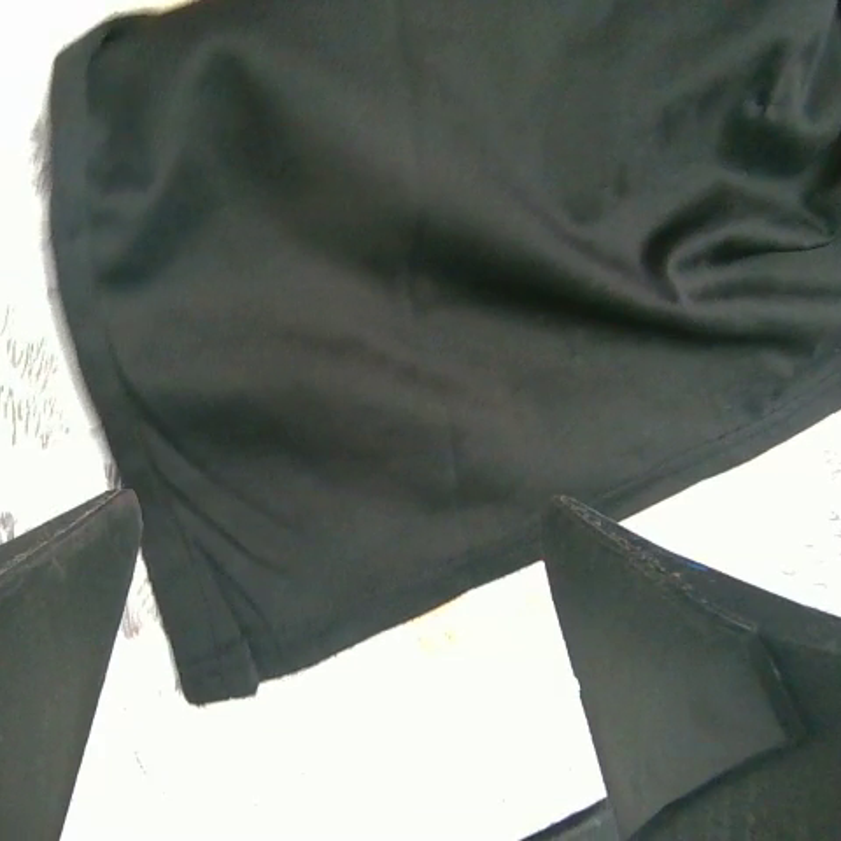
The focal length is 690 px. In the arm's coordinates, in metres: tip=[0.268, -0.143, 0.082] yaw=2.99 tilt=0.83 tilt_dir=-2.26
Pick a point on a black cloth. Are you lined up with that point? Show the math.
Black cloth: pixel (417, 270)
Spot straight below the gripper: (237, 452)
Error right in the image ≈ 0.061 m
Error up in the image ≈ 0.054 m
Image right, in the arm's axes = (cos(yaw), sin(yaw)) = (cos(2.99), sin(2.99)) = (-0.989, 0.151)
Image up, in the arm's axes = (-sin(yaw), cos(yaw)) = (-0.151, -0.989)
Move = error right × image right + error up × image up = 0.061 × (-0.989, 0.151) + 0.054 × (-0.151, -0.989) = (-0.068, -0.044) m
Target = tip + move = (0.268, -0.143) + (-0.068, -0.044) = (0.200, -0.187) m
Distance to move = √((-0.068)² + (-0.044)²) = 0.081 m
Lined up (within 0.02 m)? 0.081 ≥ 0.02, so no
